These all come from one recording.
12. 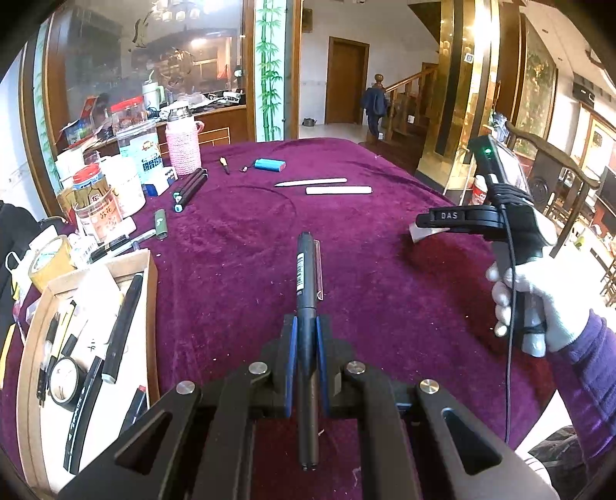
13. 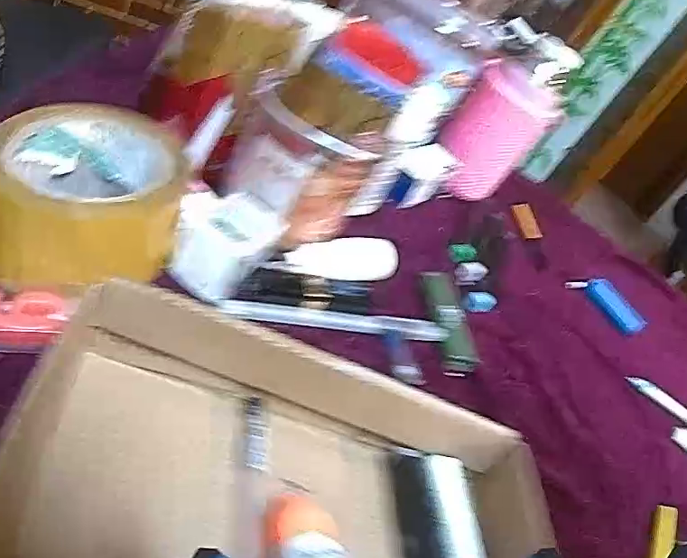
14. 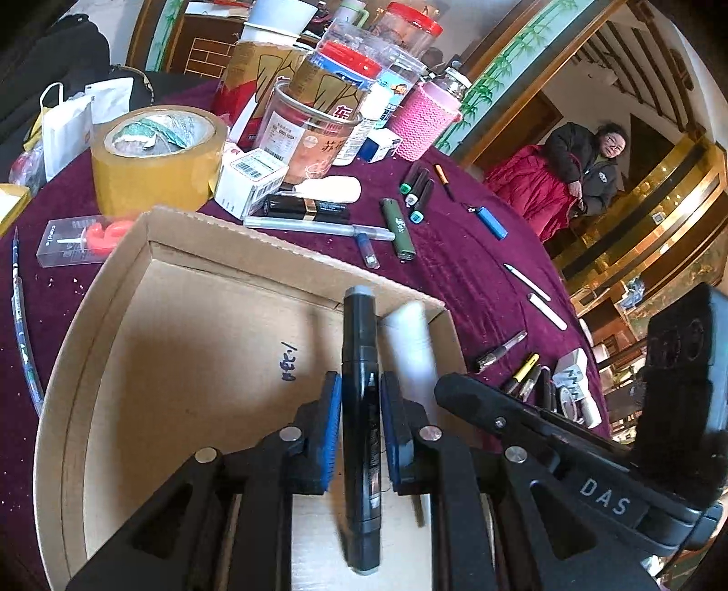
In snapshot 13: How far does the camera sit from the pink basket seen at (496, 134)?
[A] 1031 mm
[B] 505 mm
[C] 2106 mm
[B] 505 mm
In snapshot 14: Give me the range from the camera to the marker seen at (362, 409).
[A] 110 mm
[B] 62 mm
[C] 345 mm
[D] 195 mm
[A] 110 mm
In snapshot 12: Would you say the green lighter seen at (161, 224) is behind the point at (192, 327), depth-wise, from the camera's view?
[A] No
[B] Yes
[B] Yes
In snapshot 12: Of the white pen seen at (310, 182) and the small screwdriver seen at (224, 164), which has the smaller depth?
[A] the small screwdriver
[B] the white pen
[B] the white pen
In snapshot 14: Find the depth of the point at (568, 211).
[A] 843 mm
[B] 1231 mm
[B] 1231 mm
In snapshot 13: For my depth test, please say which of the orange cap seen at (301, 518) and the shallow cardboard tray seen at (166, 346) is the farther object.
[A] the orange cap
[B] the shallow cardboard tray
[B] the shallow cardboard tray
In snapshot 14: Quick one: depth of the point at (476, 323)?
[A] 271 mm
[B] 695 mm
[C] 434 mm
[A] 271 mm
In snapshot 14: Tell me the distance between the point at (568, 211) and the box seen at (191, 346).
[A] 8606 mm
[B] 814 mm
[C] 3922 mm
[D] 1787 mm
[D] 1787 mm
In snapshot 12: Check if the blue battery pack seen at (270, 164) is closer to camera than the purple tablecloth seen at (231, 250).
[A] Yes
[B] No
[B] No
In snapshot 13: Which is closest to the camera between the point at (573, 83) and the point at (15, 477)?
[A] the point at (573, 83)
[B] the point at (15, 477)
[B] the point at (15, 477)
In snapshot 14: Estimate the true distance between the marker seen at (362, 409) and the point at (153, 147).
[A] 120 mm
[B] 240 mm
[B] 240 mm
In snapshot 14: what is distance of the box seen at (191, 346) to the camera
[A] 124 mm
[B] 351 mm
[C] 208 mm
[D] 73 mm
[A] 124 mm
